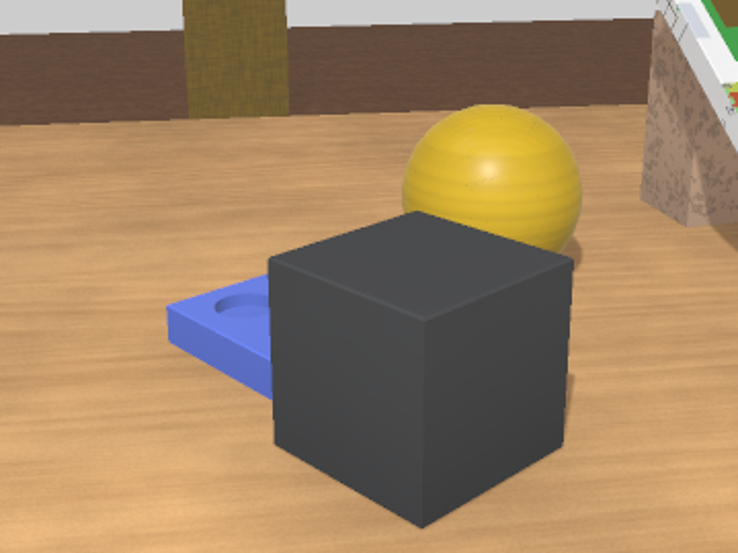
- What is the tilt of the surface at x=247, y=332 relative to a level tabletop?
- ~1°
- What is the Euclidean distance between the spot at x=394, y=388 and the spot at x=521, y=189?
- ~116 mm
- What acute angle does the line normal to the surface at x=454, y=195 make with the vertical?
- ~76°
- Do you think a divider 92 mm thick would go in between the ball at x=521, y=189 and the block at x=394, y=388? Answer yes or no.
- no
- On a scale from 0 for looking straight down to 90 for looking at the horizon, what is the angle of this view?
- ~68°
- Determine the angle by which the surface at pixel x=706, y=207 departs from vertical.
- ~0°
